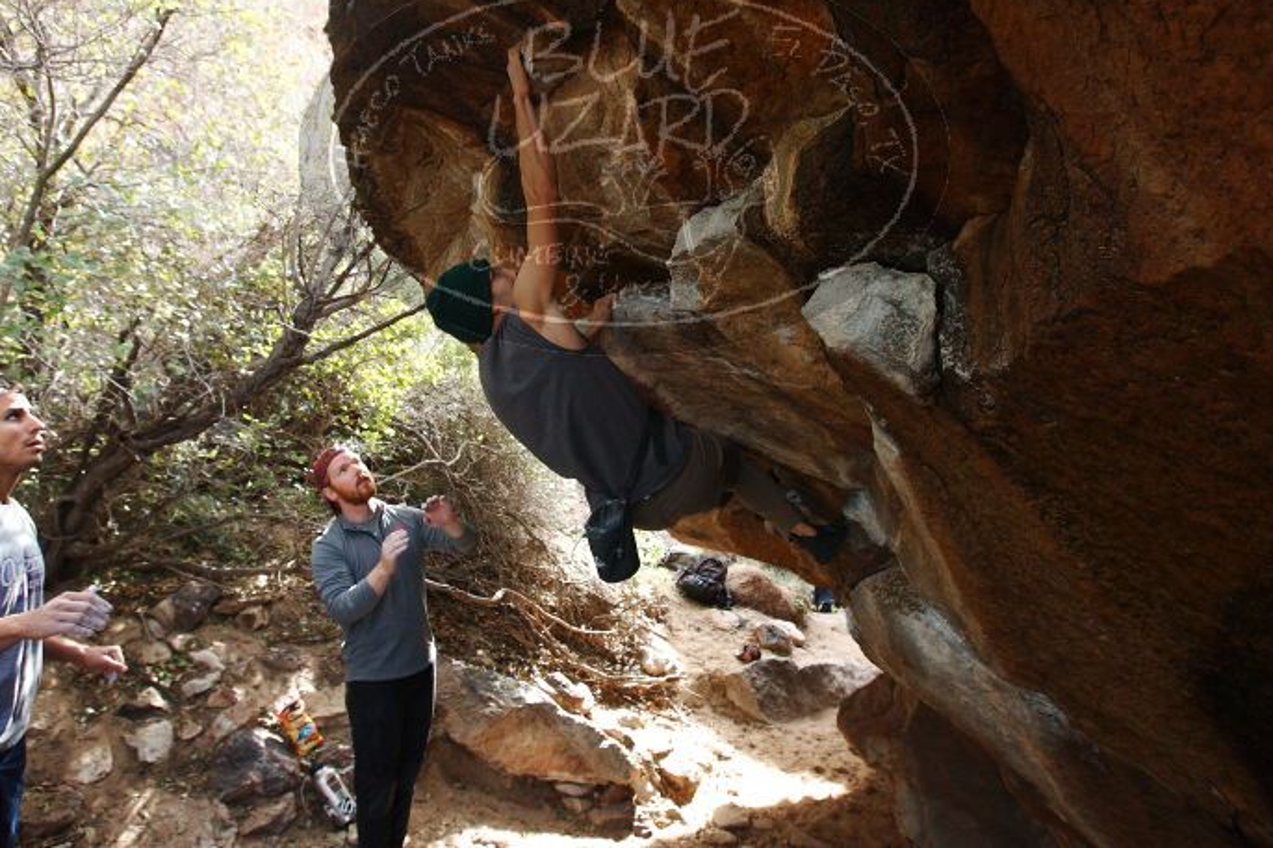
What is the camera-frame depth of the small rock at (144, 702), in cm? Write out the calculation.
Edges: (118, 712), (169, 702)
Actual span parallel to the image plane ≈ 29.0 cm
Apparent span = √((169 - 118)² + (712 - 702)²) = 52 px
Focal length ≈ 850 px
Distance = focal length · actual span / apparent span = 850 · 29.0 / 52 = 474.0 cm
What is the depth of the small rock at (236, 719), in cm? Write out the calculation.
Edges: (207, 734), (255, 704)
Actual span parallel to the image plane ≈ 32.6 cm
Apparent span = √((255 - 207)² + (734 - 704)²) = 57 px
Distance = focal length · actual span / apparent span = 850 · 32.6 / 57 = 486.1 cm
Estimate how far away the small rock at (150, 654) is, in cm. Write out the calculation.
Edges: (135, 656), (172, 650)
Actual span parallel to the image plane ≈ 22.8 cm
Apparent span = √((172 - 135)² + (656 - 650)²) = 37 px
Distance = focal length · actual span / apparent span = 850 · 22.8 / 37 = 523.8 cm
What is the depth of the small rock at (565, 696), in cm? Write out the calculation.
Edges: (541, 678), (594, 706)
Actual span parallel to the image plane ≈ 42.2 cm
Apparent span = √((594 - 541)² + (706 - 678)²) = 60 px
Distance = focal length · actual span / apparent span = 850 · 42.2 / 60 = 597.8 cm
